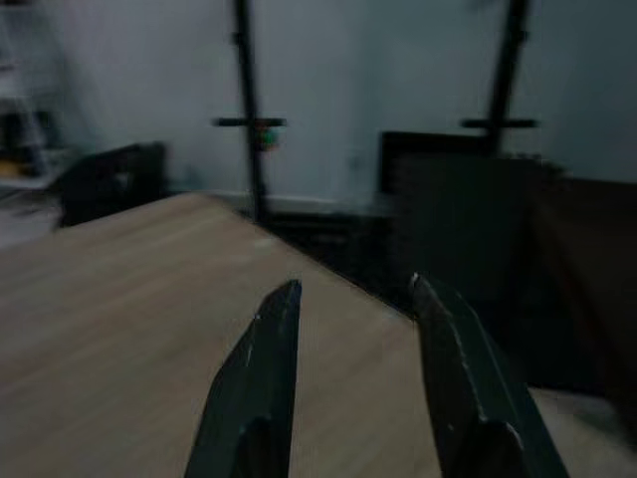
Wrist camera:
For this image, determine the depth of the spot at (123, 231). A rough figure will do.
It's roughly 51cm from the lens.
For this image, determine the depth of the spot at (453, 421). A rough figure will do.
It's roughly 7cm from the lens.
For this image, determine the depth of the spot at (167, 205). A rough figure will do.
It's roughly 58cm from the lens.
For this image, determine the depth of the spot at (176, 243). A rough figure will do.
It's roughly 49cm from the lens.
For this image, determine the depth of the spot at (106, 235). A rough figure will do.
It's roughly 50cm from the lens.
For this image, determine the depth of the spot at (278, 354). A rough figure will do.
It's roughly 8cm from the lens.
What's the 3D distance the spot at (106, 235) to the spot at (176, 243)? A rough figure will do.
roughly 9cm
